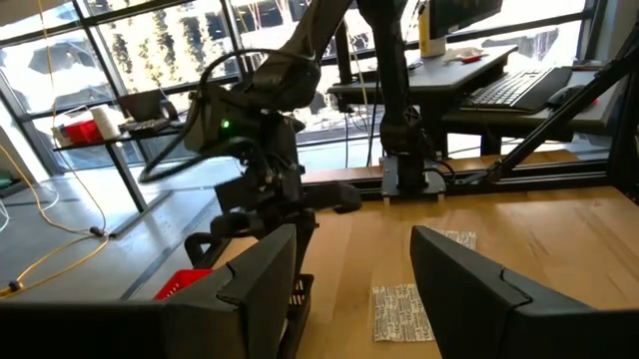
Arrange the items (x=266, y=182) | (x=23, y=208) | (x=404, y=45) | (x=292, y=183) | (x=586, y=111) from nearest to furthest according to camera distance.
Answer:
(x=266, y=182)
(x=292, y=183)
(x=404, y=45)
(x=586, y=111)
(x=23, y=208)

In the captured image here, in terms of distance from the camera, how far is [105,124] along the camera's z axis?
82.77 inches

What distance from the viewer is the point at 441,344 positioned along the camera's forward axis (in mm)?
84

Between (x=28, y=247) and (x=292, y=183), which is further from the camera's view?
(x=28, y=247)

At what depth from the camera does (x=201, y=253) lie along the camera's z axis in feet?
2.072

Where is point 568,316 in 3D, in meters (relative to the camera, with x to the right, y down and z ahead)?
(0.035, 0.019, 0.046)

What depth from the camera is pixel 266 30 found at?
3.044 metres

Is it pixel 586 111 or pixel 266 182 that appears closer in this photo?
pixel 266 182

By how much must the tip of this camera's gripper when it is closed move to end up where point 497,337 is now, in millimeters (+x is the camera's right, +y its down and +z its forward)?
(23, 10, -49)

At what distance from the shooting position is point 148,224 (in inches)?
101.67

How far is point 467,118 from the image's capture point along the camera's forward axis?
2.777 ft

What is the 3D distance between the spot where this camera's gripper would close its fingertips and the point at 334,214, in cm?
56.0

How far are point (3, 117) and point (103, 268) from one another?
284.6 centimetres

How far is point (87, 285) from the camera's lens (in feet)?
6.596

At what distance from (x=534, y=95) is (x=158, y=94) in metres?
2.211

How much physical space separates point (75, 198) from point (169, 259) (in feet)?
6.737

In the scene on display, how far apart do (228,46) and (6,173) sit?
3043mm

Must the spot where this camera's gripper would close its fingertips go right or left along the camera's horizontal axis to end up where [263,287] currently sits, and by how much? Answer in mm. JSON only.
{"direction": "left", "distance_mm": 23}

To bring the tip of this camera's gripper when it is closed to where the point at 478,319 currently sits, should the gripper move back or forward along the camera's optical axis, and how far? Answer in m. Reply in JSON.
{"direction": "back", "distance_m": 0.042}

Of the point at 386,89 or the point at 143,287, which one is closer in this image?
the point at 386,89

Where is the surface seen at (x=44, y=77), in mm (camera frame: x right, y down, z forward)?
(-3055, -1161, 3512)

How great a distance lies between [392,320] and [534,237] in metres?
0.270

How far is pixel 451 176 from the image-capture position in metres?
0.670

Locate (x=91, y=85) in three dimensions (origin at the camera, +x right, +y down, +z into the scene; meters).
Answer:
(-2.522, -1.066, 3.488)

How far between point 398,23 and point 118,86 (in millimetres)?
3804

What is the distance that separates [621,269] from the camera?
41.5 cm

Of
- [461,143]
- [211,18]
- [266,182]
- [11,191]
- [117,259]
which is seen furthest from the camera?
[11,191]
